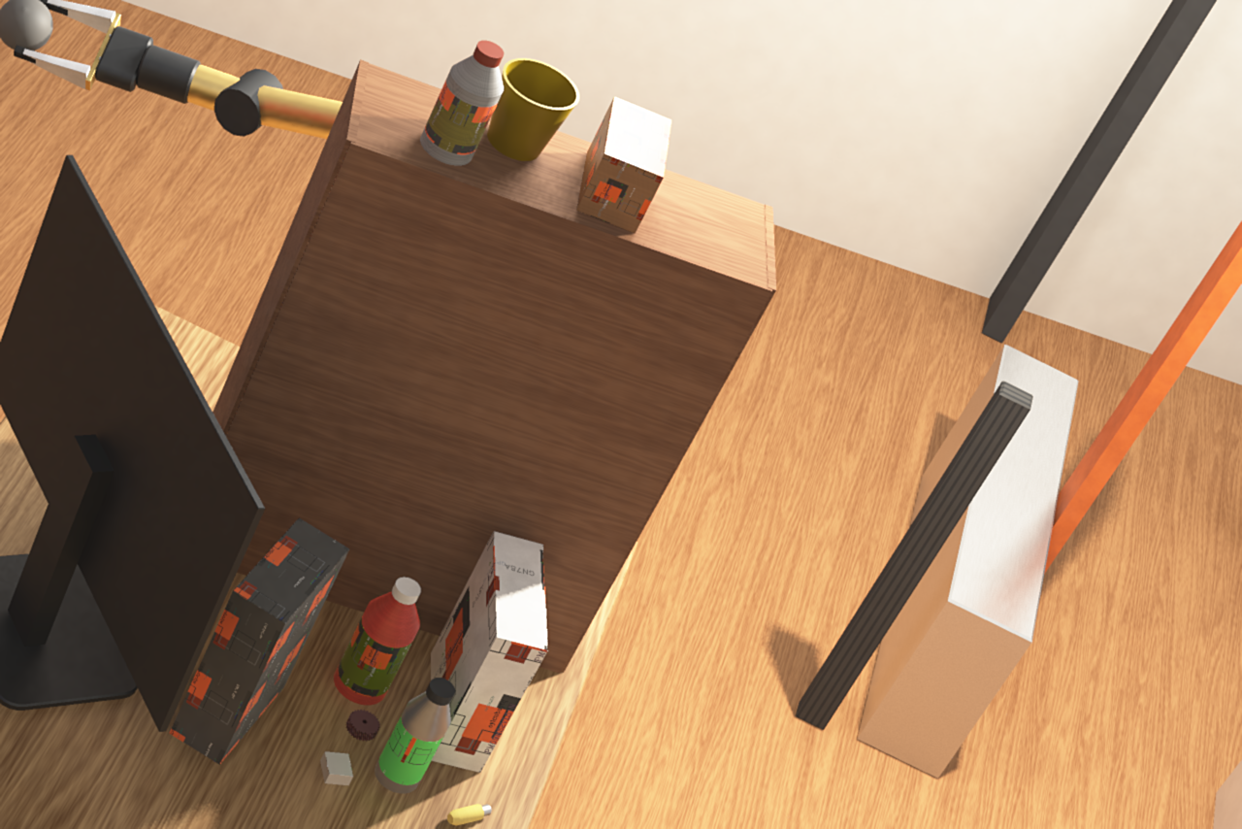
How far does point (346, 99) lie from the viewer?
3.16 metres

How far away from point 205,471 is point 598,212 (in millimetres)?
529

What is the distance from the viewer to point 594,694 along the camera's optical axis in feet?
15.69

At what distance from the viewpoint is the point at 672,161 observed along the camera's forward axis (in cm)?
599.7

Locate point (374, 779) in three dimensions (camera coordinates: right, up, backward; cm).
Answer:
(-27.8, -41.0, -325.2)

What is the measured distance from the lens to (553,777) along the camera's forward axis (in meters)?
4.60

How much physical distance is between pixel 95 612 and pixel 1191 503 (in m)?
3.20

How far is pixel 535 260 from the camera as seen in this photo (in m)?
3.13

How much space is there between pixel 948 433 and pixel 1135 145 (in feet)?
2.46

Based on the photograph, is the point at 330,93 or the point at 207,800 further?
the point at 330,93

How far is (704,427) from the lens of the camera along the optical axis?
5.46 metres

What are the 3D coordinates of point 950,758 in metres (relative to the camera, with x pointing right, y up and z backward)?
(0.562, -0.587, -4.934)

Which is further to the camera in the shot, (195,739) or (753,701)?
(753,701)

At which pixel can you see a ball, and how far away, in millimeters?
[25,23], 3435 millimeters

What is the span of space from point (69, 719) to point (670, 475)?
2.387 ft

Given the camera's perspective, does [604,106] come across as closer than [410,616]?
No

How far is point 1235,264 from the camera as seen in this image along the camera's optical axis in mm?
4707

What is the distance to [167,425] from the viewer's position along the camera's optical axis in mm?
2938
